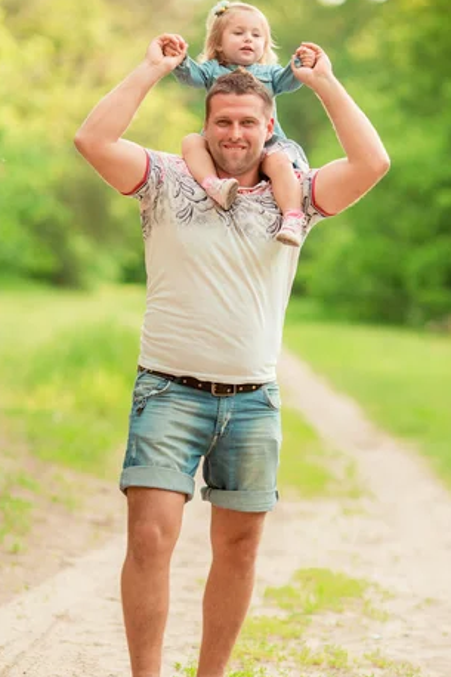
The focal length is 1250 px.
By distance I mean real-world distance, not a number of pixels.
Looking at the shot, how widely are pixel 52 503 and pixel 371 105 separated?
32.9 meters

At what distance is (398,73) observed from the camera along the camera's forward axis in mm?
42478

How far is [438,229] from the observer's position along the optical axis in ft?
126

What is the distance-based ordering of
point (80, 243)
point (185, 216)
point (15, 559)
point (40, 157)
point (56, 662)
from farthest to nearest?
point (80, 243) > point (40, 157) > point (15, 559) > point (56, 662) > point (185, 216)

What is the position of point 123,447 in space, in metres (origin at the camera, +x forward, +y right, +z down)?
(11.59, -0.95, 1.01)

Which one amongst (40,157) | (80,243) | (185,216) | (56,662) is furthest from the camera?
(80,243)

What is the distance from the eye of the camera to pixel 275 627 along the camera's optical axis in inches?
237

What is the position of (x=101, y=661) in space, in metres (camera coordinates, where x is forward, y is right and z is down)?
(5.17, -0.52, 1.34)

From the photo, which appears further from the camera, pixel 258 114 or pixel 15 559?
pixel 15 559

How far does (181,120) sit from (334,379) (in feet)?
93.3

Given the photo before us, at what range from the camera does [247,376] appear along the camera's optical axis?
4.25 m

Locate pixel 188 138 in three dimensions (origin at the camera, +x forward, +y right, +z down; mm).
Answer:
(4396, -130, -707)

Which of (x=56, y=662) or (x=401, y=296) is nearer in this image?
(x=56, y=662)

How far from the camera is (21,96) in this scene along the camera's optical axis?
131 ft

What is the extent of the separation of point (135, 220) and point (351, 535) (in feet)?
137

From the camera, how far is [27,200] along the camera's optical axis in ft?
133

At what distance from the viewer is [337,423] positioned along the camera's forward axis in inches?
609

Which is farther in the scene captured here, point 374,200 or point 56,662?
point 374,200

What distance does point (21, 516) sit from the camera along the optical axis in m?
7.88

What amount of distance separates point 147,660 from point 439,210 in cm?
3465

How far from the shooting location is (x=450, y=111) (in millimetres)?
37507

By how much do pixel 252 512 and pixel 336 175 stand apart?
3.93ft

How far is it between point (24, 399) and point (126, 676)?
904 centimetres
